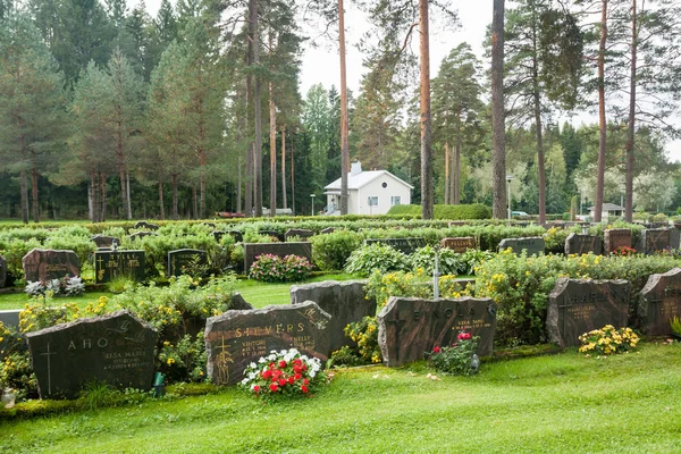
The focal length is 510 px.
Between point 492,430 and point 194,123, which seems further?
point 194,123

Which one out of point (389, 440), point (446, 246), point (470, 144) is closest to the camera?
point (389, 440)

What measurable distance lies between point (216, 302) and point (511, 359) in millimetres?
3898

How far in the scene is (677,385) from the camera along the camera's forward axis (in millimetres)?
5504

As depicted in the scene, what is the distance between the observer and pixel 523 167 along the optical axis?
2677 inches

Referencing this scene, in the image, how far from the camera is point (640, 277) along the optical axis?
8.08m

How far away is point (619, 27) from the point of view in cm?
2731

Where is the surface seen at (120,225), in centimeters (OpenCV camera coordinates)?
(-979, -8, 2261)

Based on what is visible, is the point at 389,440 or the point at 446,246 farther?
the point at 446,246

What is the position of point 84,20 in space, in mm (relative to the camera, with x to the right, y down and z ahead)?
(-25349, -20403, 50219)

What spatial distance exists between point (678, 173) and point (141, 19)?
5040cm

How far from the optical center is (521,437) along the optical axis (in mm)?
4242

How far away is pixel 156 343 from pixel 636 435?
15.3 ft

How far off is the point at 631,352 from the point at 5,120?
37234 mm

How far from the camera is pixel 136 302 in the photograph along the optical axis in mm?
6105

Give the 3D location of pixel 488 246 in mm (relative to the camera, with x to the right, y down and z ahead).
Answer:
(4751, 637, 16266)

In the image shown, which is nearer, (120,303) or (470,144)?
(120,303)

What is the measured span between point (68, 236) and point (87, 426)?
396 inches

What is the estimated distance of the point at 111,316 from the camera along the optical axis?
5.15m

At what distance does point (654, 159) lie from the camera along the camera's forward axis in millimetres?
29422

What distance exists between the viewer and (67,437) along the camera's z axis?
435 cm

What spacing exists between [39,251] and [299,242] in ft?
20.4

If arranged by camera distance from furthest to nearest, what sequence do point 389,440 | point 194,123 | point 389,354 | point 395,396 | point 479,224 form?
point 194,123 > point 479,224 > point 389,354 > point 395,396 > point 389,440
